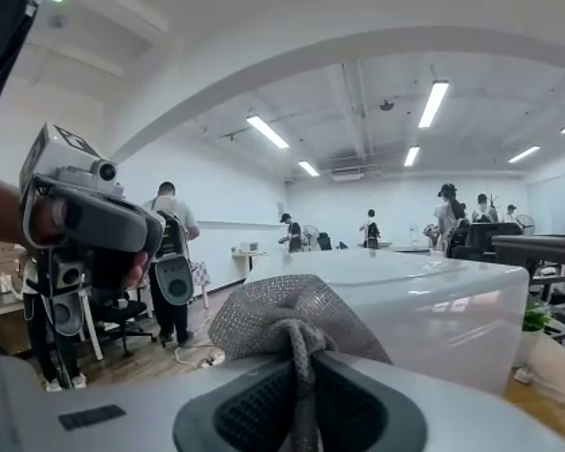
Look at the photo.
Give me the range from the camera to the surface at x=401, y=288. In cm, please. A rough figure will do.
14 centimeters
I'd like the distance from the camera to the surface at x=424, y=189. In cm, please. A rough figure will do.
480 centimeters
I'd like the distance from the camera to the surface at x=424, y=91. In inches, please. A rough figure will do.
111 inches
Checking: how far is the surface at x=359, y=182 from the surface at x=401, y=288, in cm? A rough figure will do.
595 centimeters
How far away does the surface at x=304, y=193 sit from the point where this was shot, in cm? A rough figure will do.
622 centimeters
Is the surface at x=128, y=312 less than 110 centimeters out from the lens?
no
